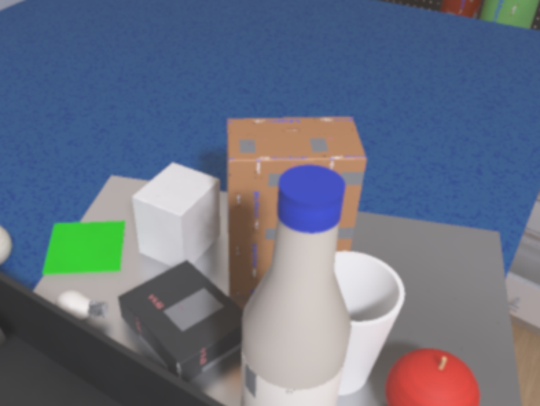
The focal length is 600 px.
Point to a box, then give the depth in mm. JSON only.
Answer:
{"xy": [177, 215], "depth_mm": 510}

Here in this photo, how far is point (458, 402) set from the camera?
0.397 metres

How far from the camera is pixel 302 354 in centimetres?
30.5

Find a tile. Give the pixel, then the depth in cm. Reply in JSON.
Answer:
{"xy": [85, 248], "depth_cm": 56.7}

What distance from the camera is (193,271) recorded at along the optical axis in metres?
0.512

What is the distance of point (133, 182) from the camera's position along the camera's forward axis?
2.164 feet

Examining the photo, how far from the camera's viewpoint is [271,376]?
0.319 meters

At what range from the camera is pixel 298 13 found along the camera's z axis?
1.067 metres

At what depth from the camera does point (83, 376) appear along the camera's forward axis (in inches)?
17.42

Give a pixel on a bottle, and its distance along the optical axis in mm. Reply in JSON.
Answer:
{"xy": [298, 317], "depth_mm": 298}
